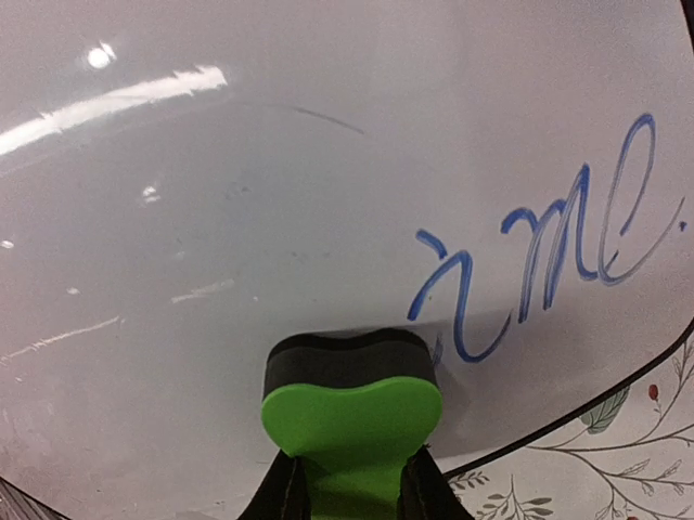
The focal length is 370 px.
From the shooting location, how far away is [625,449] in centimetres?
12.8

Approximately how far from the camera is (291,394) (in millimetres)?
68

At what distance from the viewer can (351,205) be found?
79 millimetres

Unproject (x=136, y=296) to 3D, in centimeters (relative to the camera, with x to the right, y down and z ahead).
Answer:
(-5.3, 0.9, 8.2)

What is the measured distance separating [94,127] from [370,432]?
0.287 feet

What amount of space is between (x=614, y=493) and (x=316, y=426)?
0.559ft

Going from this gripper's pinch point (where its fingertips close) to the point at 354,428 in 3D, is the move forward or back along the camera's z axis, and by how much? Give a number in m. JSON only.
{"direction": "back", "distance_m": 0.023}

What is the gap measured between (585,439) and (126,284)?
193 millimetres

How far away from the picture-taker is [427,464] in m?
0.077

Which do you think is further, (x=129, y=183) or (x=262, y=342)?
(x=262, y=342)

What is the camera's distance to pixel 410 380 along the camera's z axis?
6.7cm

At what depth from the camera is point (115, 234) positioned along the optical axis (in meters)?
0.073

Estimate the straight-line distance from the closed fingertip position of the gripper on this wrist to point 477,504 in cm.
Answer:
10.6

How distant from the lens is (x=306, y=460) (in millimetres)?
75

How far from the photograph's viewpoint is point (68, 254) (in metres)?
0.073

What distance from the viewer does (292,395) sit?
6.8 cm

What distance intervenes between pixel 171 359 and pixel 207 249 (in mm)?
36

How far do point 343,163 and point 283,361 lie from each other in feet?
0.146

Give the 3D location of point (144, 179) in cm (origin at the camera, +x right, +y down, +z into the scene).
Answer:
(-4.3, -1.7, 6.9)

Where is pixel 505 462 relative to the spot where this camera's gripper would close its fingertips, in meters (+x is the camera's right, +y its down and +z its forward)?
(0.073, 0.044, 0.053)

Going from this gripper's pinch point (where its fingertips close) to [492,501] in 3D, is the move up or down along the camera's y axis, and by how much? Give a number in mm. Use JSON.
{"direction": "down", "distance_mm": 66}

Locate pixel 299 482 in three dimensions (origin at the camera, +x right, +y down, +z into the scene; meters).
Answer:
(-0.012, 0.055, 0.079)

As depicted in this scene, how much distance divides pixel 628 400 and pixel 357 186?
0.165 m
